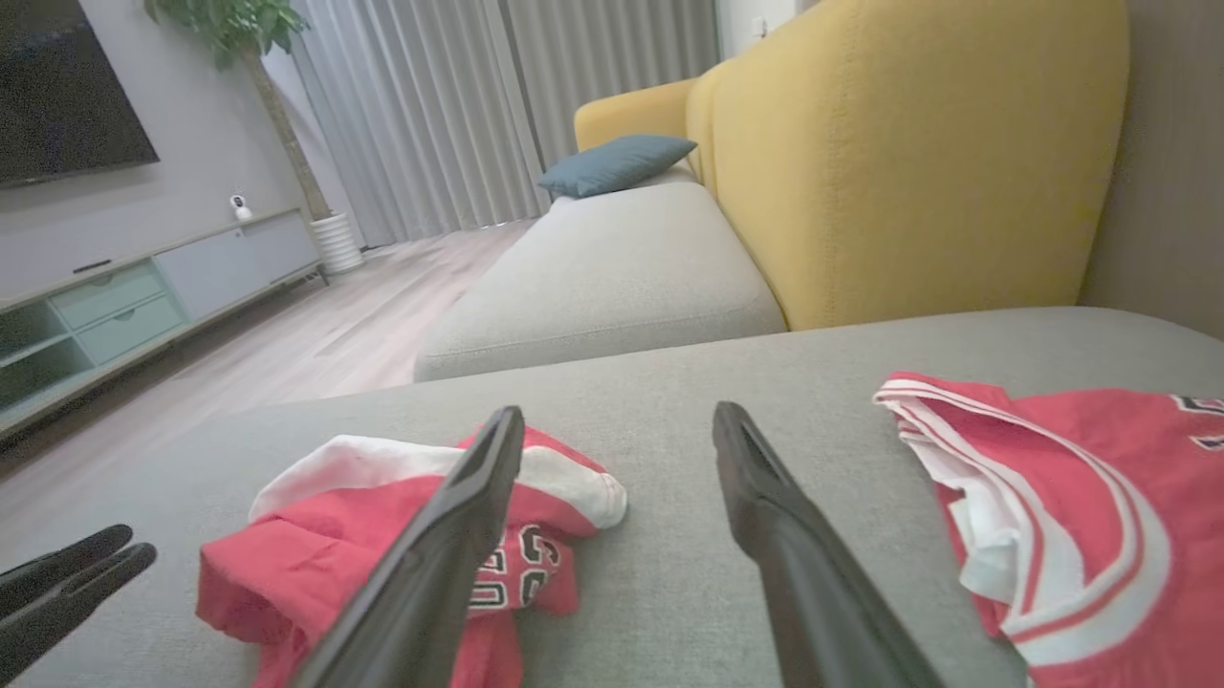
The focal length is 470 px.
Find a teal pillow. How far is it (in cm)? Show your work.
Pixel: (616, 163)
Edge pixels: (548, 191), (686, 139)
Size in pixels = sqrt((686 - 548)**2 + (191 - 139)**2) = 147 px
Physical size ~ 55.4 cm
Distance from the camera = focal length * physical size / size in pixels = 470 * 55.4 / 147 = 177.1 cm
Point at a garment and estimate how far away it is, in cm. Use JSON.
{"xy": [250, 572], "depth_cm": 18.4}
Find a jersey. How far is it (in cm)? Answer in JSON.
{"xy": [1070, 487], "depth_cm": 19.5}
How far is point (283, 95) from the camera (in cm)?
315.0
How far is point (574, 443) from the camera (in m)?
0.340
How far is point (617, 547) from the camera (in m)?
0.253
